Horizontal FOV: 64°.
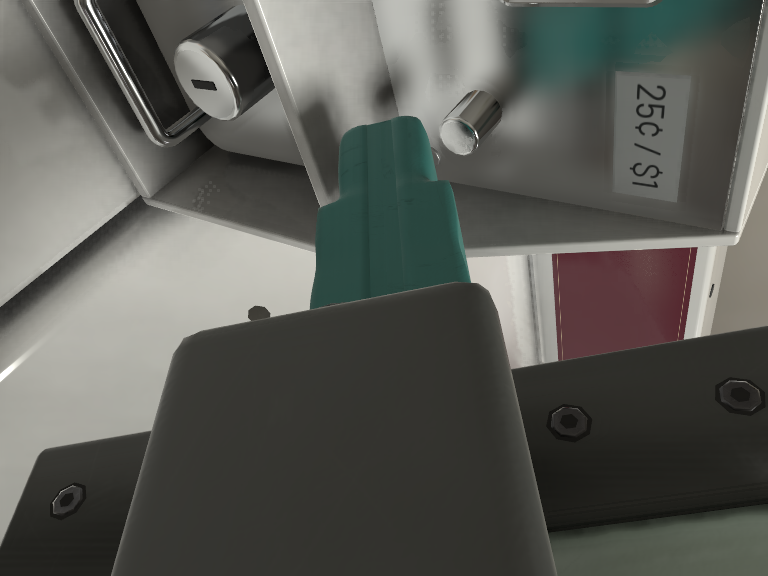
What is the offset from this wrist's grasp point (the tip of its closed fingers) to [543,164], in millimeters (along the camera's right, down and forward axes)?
(42, -4, 15)

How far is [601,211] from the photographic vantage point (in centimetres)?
16.9

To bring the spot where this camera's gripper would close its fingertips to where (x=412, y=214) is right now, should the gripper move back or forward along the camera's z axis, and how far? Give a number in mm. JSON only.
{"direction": "back", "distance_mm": 40}

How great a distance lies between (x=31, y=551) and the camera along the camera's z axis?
73mm

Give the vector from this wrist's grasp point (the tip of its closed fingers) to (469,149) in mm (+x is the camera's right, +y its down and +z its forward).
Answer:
(20, -7, 7)

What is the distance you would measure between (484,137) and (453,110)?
0.42 inches

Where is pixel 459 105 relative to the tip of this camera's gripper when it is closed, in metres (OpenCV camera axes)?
(0.018, -0.018, 0.007)

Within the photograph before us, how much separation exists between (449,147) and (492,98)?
17 millimetres

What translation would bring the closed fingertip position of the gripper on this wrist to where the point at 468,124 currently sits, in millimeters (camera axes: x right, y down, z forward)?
(19, -12, 2)

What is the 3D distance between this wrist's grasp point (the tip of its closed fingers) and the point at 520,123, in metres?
0.04

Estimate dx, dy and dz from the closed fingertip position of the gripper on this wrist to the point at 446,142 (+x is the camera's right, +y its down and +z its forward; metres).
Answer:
(0.015, -0.009, 0.010)

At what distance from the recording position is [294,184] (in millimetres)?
216

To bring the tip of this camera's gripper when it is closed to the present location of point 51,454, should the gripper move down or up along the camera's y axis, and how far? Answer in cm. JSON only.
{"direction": "down", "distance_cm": 5.2}

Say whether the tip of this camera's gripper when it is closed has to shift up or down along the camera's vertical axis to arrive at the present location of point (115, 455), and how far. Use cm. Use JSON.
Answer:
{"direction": "down", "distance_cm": 5.1}

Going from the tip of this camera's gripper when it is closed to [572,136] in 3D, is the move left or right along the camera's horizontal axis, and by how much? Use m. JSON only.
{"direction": "right", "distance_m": 0.046}

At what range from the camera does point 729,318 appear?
3.107ft

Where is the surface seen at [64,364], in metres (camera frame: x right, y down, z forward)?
(-0.117, 0.028, 0.227)

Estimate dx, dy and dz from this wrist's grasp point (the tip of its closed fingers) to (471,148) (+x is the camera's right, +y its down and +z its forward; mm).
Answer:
(21, -7, 6)

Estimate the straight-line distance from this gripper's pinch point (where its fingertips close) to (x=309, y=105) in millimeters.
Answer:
26

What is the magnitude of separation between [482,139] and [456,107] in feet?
0.04
